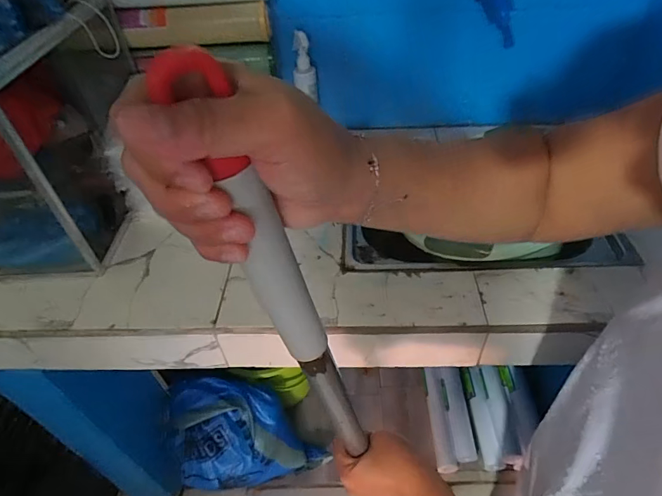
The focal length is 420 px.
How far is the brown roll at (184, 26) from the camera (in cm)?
79.2
